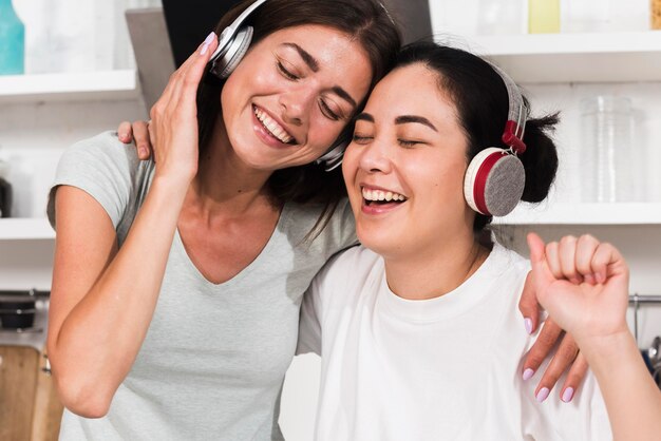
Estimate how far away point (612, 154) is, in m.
1.93
